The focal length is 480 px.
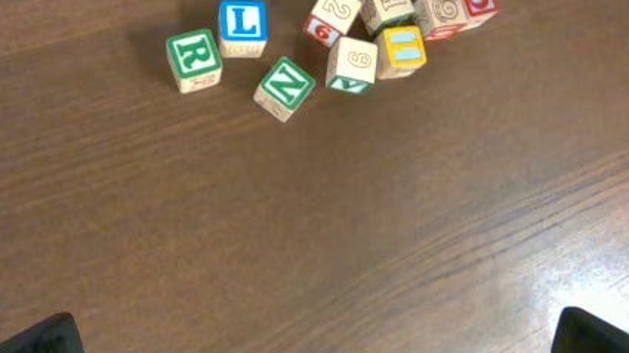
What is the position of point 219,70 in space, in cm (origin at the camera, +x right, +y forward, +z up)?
(-6.4, 32.3, 7.2)

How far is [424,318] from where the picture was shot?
365 millimetres

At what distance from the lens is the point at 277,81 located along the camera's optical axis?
331 mm

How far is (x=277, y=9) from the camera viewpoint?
37.2cm

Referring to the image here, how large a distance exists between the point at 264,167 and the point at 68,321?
25.9cm

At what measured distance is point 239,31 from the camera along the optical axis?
0.328 meters

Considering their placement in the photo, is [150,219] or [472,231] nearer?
[150,219]

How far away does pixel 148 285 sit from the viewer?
1.051ft

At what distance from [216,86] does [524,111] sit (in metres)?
0.264

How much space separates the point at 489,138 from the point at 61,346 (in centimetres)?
37.4

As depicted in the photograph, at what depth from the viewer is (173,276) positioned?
32.5cm

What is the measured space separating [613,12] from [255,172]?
15.27 inches

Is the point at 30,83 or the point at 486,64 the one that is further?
the point at 486,64

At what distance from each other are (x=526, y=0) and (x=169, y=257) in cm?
38.1

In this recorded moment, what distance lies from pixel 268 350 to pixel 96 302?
0.385 feet

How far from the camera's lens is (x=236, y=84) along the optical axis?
1.164 feet

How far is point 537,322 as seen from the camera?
1.277ft

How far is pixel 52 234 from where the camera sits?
310 mm

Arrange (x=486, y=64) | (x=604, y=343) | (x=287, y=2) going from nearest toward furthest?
(x=604, y=343)
(x=287, y=2)
(x=486, y=64)

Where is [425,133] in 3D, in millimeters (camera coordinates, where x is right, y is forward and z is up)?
(90, 388, 35)

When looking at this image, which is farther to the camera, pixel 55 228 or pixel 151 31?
pixel 151 31

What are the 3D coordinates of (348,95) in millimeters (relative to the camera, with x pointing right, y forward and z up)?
(27, 376, 64)

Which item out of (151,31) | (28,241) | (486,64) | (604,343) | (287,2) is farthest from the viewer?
(486,64)
